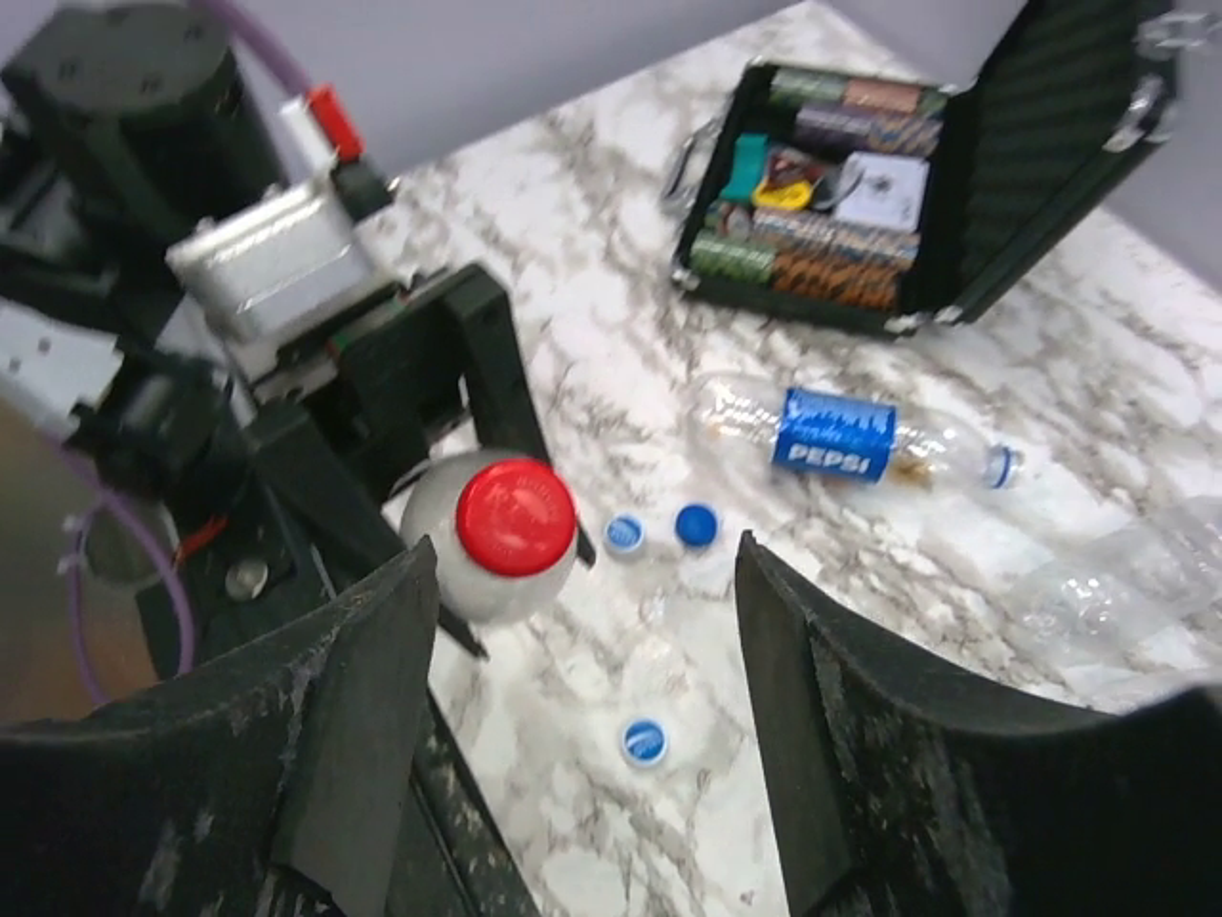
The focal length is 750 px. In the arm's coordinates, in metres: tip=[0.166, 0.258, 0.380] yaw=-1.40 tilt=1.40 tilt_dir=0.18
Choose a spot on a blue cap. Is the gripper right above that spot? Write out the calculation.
Blue cap: at (642, 744)
Spot straight below the gripper: (632, 793)
Offset right in the image ≈ 0.007 m
Offset up in the image ≈ 0.027 m
Image right, in the arm's axes = (cos(yaw), sin(yaw)) = (cos(-1.40), sin(-1.40)) = (0.170, -0.985)
Image up, in the arm's axes = (-sin(yaw), cos(yaw)) = (0.985, 0.170)
Move = offset right * image right + offset up * image up = 0.007 * (0.170, -0.985) + 0.027 * (0.985, 0.170) = (0.028, -0.002) m
Target = tip + move = (0.166, 0.258) + (0.028, -0.002) = (0.194, 0.256) m
Distance to move = sqrt(0.028^2 + (-0.002)^2) = 0.028 m
Lined up (within 0.02 m)? 0.028 >= 0.02, so no
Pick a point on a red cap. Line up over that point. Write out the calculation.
Red cap: at (516, 516)
Spot straight below the gripper: (632, 793)
Offset right in the image ≈ -0.021 m
Offset up in the image ≈ 0.029 m
Image right, in the arm's axes = (cos(yaw), sin(yaw)) = (cos(-1.40), sin(-1.40)) = (0.170, -0.985)
Image up, in the arm's axes = (-sin(yaw), cos(yaw)) = (0.985, 0.170)
Move = offset right * image right + offset up * image up = -0.021 * (0.170, -0.985) + 0.029 * (0.985, 0.170) = (0.025, 0.026) m
Target = tip + move = (0.166, 0.258) + (0.025, 0.026) = (0.191, 0.284) m
Distance to move = sqrt(0.025^2 + 0.026^2) = 0.036 m
Lined up before moving (within 0.02 m)? 0.036 >= 0.02, so no
